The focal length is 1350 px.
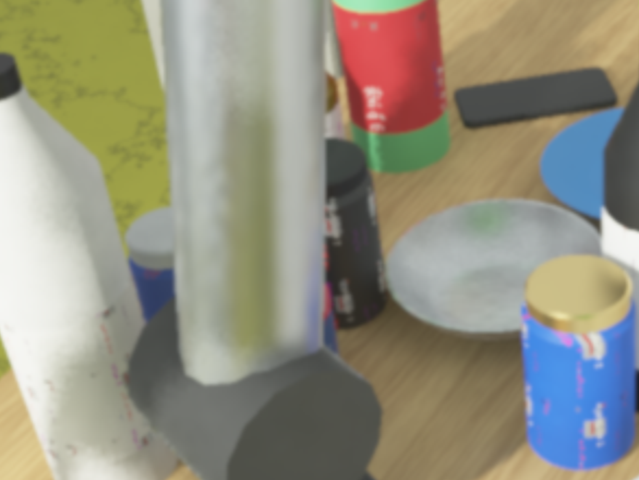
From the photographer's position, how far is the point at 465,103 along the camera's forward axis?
4.152 ft

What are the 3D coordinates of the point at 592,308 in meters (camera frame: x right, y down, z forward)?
(0.163, 0.041, 0.800)

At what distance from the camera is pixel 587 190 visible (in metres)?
1.124

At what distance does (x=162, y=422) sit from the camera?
0.757m

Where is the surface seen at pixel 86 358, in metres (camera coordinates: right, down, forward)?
(-0.144, 0.074, 0.834)

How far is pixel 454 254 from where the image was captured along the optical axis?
3.502 feet

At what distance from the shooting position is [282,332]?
0.707 metres

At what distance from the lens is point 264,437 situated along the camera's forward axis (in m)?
0.707

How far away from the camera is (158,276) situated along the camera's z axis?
0.893 m

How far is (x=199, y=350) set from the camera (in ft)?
2.357
